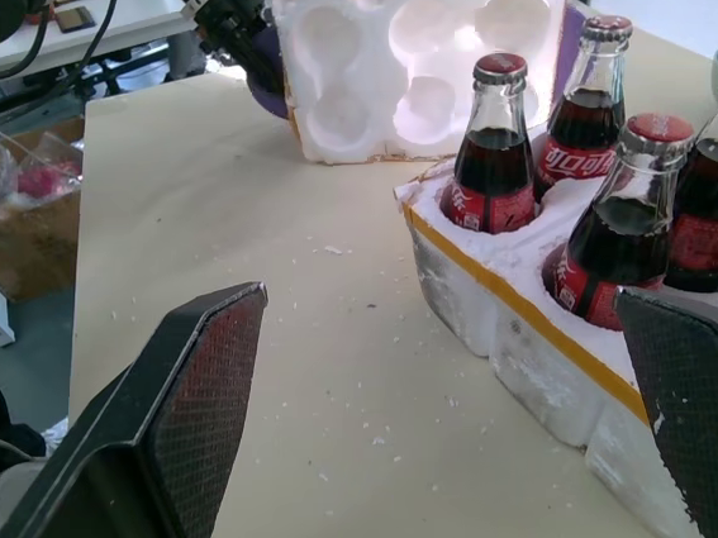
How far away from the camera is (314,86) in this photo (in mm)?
482

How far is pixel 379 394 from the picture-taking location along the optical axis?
1.113ft

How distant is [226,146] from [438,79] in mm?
277

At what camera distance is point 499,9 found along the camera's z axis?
1.380 ft

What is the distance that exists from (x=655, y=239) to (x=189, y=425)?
218 millimetres

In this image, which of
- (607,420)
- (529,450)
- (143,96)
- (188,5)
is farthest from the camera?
(143,96)

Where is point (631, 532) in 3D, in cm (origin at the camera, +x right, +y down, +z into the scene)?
(14.5, 14.1, 25.9)

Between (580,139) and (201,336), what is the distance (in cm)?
29.9

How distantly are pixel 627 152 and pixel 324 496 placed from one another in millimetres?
242

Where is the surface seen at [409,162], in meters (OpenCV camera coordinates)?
(0.055, -0.115, 0.540)

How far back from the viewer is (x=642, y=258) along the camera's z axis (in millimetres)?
220

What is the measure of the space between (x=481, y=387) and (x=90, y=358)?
29.8cm

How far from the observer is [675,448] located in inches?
3.07

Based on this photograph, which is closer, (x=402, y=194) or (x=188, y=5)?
(x=402, y=194)

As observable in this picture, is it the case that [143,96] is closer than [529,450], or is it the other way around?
[529,450]

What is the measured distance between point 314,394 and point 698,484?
0.946 ft

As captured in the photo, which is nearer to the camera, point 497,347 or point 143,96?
point 497,347

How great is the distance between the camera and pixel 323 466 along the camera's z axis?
1.006ft

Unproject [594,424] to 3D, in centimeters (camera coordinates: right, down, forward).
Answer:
(12.0, 7.9, 25.0)

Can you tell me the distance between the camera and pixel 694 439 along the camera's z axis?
0.073m

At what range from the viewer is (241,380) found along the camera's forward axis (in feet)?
0.279

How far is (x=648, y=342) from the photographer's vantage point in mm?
88

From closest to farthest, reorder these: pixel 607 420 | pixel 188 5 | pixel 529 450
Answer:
pixel 607 420 → pixel 529 450 → pixel 188 5
